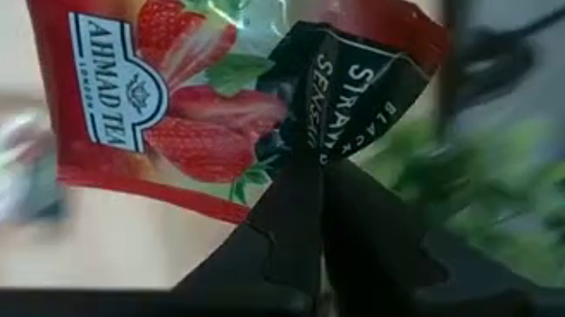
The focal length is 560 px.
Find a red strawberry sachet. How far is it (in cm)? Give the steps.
Position in the image: (235, 61)
Edge pixels: (38, 47), (399, 117)
Size in the image = sqrt((399 - 38)^2 + (117 - 47)^2) = 368 px
Physical size ≈ 6.9 cm
Depth = focal length * physical size / size in the image = 560 * 6.9 / 368 = 10.5 cm
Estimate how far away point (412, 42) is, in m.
0.088
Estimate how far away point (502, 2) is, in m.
2.238
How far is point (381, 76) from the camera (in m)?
0.092
